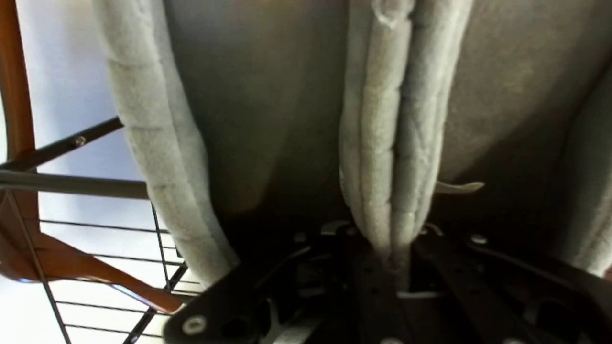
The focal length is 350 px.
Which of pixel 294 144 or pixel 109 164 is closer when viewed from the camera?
pixel 294 144

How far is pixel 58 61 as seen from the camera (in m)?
0.696

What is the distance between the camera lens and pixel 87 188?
28.2 centimetres

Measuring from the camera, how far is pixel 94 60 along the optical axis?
703 mm

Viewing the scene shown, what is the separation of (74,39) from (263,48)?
2.437 feet

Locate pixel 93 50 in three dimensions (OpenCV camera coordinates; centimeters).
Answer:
(-42.1, -24.3, 69.3)

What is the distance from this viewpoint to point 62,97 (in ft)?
2.414

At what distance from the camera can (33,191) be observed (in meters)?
0.300

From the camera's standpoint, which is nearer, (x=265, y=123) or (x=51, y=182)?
(x=265, y=123)

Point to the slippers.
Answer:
(377, 124)

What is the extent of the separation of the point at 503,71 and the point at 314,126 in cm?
6.9

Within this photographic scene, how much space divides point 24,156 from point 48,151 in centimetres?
2.3

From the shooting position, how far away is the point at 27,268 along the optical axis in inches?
12.38

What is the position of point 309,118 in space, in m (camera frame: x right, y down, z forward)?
(0.001, -0.021, 0.131)

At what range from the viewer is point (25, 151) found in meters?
0.317

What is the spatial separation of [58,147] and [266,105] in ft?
1.033

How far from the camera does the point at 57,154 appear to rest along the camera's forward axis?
341 mm

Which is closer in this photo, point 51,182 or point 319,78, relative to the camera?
point 319,78
